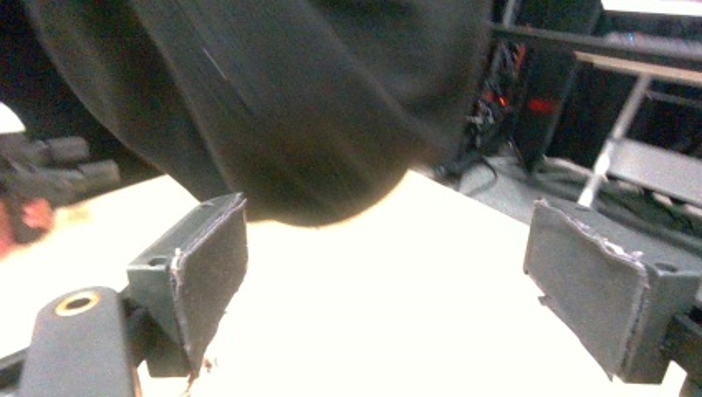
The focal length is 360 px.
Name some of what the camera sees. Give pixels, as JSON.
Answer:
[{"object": "black hat", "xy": [298, 100]}]

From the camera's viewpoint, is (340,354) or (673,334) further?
(340,354)

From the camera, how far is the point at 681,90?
1410 mm

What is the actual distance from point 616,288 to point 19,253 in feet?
1.903

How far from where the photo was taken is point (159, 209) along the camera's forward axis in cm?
53.1

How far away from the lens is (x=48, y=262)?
421mm

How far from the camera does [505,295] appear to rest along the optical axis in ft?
1.406

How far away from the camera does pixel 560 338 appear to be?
380mm

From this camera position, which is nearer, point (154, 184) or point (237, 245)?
point (237, 245)

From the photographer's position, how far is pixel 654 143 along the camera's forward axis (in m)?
1.552

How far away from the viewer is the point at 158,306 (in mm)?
64

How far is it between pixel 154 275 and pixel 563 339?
432mm

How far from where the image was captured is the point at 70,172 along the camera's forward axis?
428 mm

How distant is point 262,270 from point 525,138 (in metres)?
1.737

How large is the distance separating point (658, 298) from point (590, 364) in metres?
0.380

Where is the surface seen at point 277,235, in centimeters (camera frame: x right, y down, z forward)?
(-10.1, 5.2, 49.8)

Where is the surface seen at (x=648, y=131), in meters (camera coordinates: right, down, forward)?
(1.287, -0.288, 1.542)

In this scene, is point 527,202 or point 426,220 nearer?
point 426,220
